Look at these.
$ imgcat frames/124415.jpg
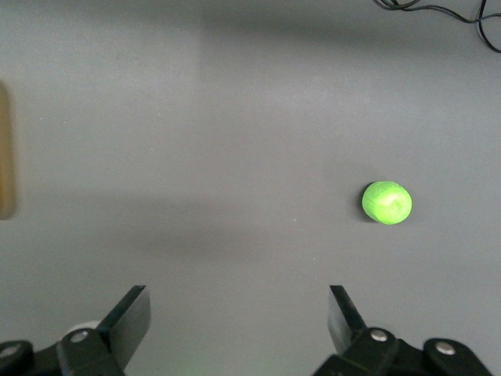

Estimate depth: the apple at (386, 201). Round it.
0.48 meters

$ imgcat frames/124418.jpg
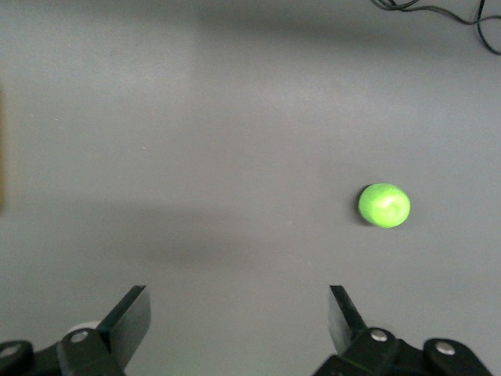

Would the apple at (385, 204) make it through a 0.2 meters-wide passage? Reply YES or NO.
YES

